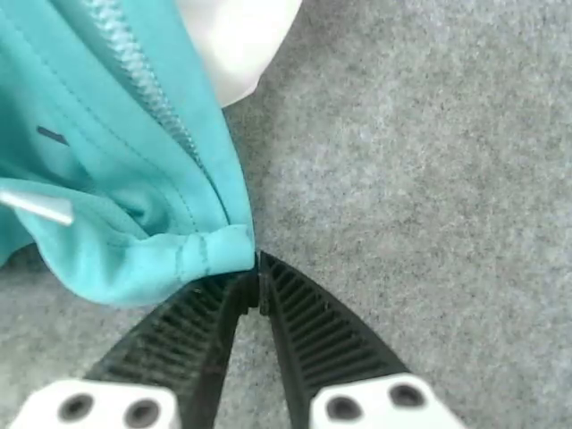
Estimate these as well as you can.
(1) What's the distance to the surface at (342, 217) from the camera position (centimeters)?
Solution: About 14.1 cm
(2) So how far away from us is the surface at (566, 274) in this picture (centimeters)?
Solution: About 14.6 cm
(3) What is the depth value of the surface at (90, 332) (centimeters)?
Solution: About 13.1 cm
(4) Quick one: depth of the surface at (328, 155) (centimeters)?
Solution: About 14.3 cm
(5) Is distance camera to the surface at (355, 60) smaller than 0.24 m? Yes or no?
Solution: Yes
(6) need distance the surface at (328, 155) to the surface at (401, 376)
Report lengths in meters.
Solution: About 0.082 m
